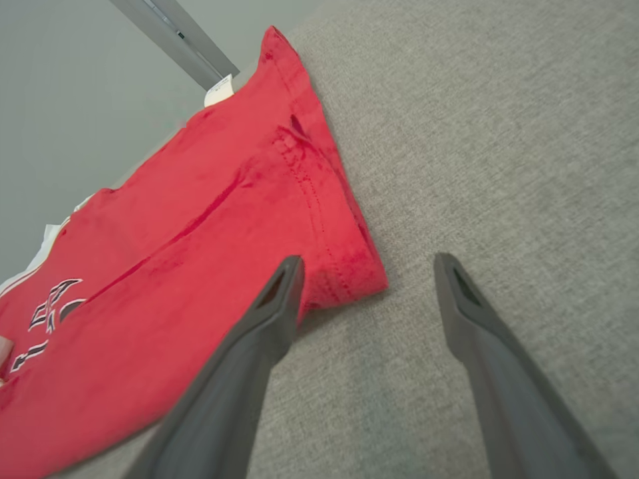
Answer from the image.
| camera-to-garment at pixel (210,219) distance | 0.18 m |
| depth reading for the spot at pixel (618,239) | 0.08 m |
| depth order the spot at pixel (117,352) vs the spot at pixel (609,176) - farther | the spot at pixel (117,352) |
